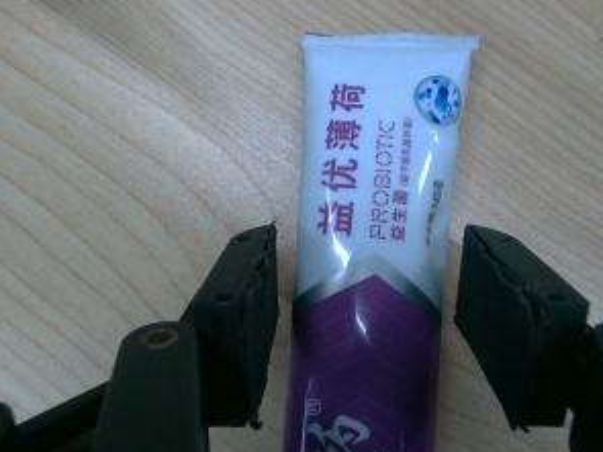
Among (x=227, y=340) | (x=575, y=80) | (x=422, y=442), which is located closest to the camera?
(x=227, y=340)

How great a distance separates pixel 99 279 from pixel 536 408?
0.357 ft

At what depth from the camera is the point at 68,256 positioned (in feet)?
0.413

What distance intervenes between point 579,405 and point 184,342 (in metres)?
0.061

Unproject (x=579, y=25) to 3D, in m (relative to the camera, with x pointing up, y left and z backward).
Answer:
(0.056, -0.078, -0.119)

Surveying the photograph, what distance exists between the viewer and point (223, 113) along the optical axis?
12.7 centimetres

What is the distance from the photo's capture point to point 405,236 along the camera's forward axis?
9.9cm

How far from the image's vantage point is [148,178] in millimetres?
127

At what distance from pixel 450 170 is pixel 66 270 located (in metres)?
0.105

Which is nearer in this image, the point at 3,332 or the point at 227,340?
the point at 227,340

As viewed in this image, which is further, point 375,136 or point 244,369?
point 375,136

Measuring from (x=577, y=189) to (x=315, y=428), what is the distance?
0.297ft

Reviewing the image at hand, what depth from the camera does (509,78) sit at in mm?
119

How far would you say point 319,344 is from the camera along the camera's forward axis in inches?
3.76

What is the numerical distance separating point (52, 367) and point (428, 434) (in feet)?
0.322

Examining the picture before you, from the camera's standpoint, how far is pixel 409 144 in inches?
4.06

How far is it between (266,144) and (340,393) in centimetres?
6.8

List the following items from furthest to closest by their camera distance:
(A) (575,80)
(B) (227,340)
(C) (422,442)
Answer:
(A) (575,80) → (C) (422,442) → (B) (227,340)

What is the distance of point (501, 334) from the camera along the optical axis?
0.075 meters

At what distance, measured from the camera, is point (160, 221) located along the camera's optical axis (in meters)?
0.124

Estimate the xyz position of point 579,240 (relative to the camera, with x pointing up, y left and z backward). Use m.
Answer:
(-0.004, -0.073, -0.112)

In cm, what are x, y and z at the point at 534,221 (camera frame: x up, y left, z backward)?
(0.1, -6.2, -11.4)

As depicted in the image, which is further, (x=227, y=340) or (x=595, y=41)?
(x=595, y=41)
